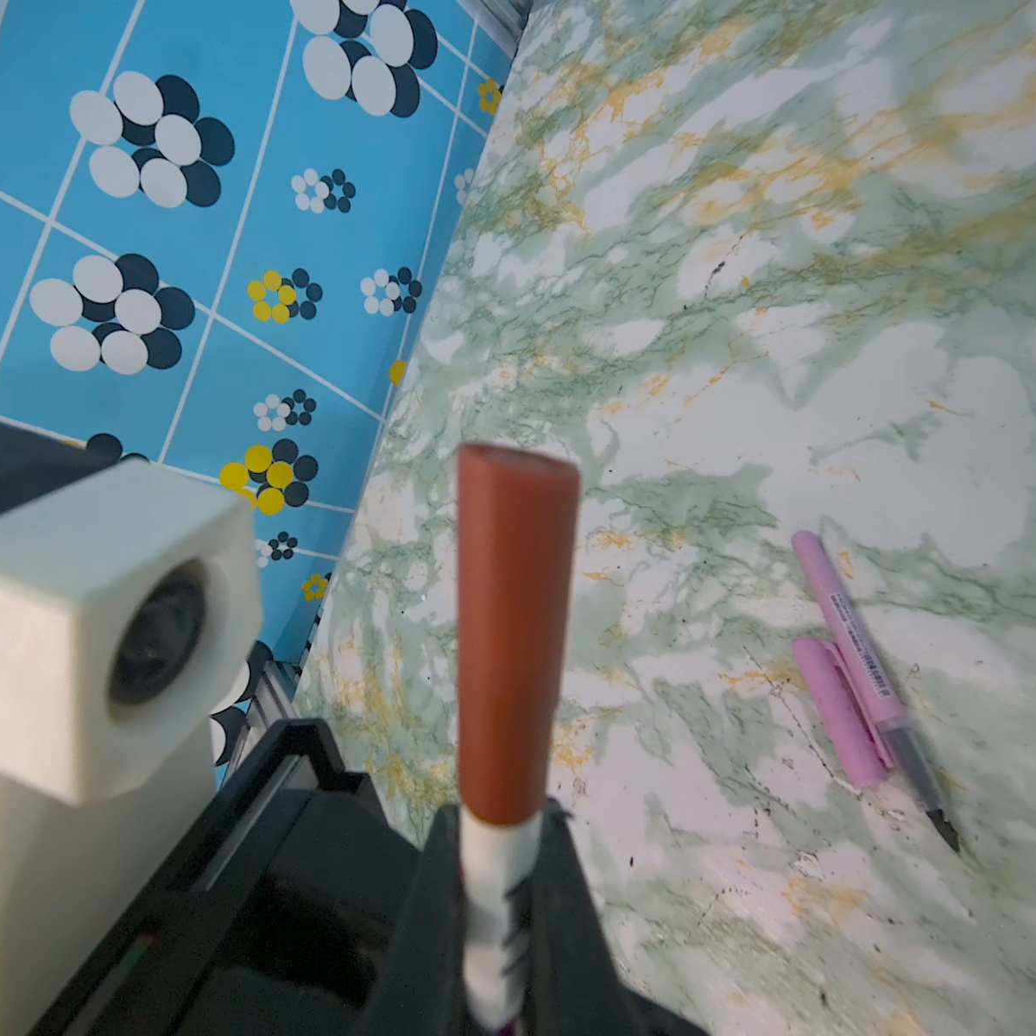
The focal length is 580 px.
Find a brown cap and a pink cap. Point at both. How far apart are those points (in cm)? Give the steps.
Brown cap: at (521, 490), depth ≈ 5.3 cm
Pink cap: at (814, 653), depth ≈ 24.9 cm
Offset across the image ≈ 15.1 cm
Depth offset = 24.9 - 5.3 = 19.6 cm
Straight-line distance = √(offset across the image² + depth offset²) = √(15.1² + 19.6²) = 24.7 cm
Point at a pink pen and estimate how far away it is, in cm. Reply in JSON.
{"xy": [878, 699], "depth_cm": 22.8}
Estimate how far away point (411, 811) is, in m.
0.43
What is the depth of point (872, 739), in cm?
23.2
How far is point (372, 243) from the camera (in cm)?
62.0
